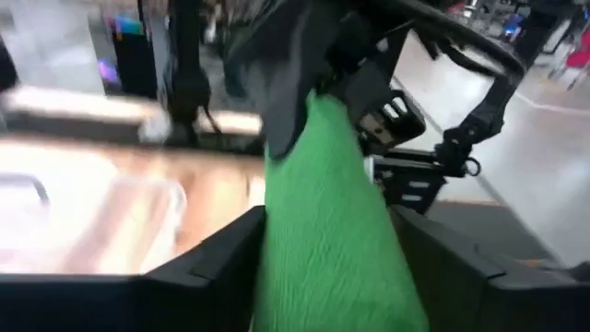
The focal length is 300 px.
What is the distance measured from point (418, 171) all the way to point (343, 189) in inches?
25.81

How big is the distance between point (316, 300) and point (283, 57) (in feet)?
0.371

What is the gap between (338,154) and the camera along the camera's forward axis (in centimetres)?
10.4

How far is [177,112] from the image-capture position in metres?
0.571

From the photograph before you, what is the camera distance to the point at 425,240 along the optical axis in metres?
0.080

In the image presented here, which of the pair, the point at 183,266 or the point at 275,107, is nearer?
the point at 183,266

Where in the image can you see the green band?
(322,230)

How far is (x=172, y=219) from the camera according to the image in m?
0.477

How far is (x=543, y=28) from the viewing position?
1.750 ft

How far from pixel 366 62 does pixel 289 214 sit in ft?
0.418

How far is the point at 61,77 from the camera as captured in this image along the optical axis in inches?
92.23

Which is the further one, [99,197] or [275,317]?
[99,197]

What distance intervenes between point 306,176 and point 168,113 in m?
0.538

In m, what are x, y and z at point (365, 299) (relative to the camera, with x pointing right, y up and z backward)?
(0.016, -0.030, -0.068)

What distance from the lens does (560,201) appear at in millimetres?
2036

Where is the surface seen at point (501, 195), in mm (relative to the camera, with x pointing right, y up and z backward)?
(1374, -184, -1982)

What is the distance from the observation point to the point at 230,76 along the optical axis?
16.4cm
